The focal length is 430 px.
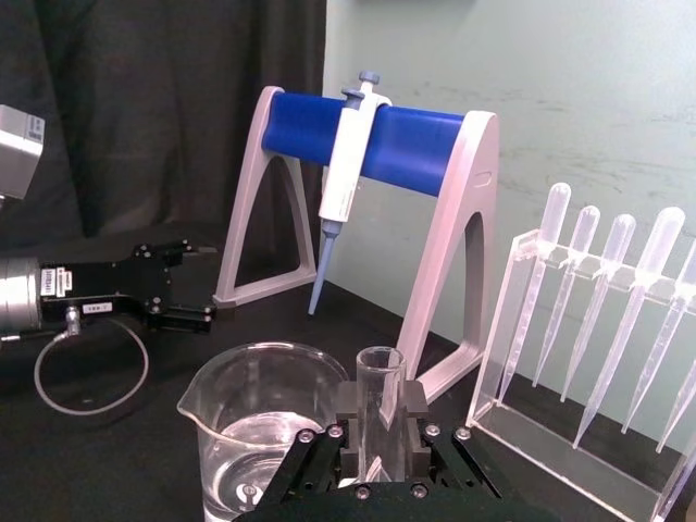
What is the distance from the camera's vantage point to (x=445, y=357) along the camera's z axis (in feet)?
1.69

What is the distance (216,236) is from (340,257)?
339 mm

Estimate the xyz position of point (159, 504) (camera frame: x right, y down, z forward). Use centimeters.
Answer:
(-13.7, 17.7, 30.9)

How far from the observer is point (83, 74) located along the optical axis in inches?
25.78

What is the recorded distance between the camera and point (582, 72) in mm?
616

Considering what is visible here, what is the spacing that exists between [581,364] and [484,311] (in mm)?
397

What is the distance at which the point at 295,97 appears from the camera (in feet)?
1.57

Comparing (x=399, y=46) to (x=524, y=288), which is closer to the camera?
(x=524, y=288)

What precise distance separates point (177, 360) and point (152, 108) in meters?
0.50

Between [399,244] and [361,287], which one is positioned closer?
[399,244]

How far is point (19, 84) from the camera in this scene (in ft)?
1.97

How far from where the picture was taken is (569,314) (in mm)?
716

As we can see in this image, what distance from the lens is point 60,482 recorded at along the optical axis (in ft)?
1.05

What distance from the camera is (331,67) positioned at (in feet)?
2.95

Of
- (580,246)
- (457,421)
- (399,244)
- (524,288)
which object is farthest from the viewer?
(399,244)

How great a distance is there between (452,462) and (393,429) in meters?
0.02

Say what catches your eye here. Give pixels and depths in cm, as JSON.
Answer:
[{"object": "tube", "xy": [380, 407], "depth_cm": 14.3}]

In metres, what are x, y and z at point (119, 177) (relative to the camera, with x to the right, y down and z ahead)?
(-0.400, -0.148, 0.746)
